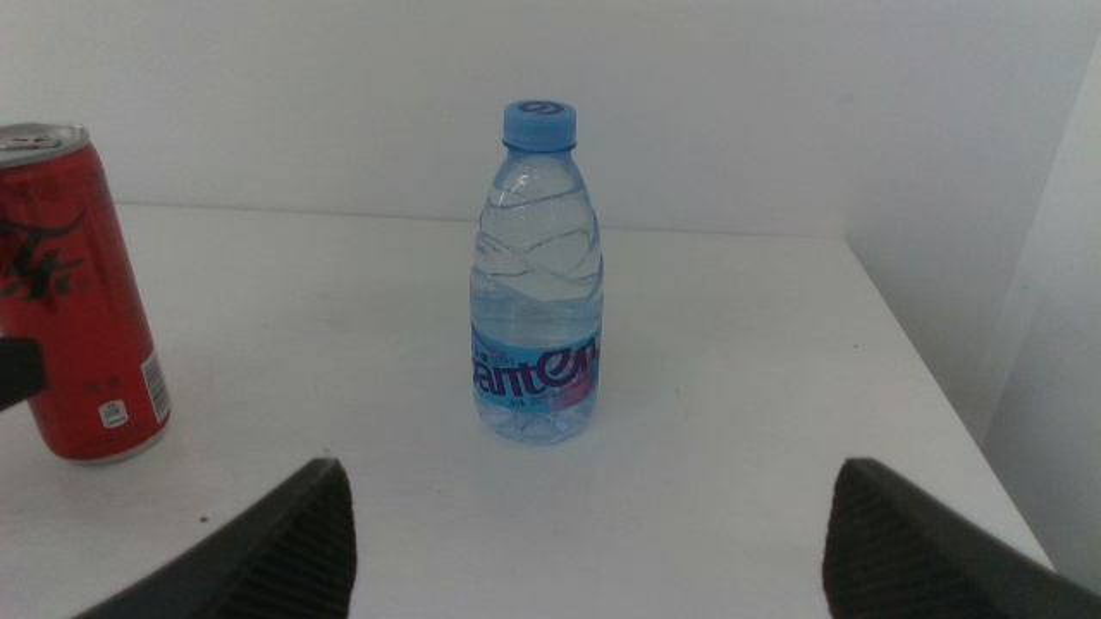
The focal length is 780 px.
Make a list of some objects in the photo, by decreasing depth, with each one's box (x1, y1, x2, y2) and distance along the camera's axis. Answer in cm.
- clear plastic water bottle: [470, 101, 604, 444]; 34.9 cm
- red soda can: [0, 124, 170, 464]; 32.4 cm

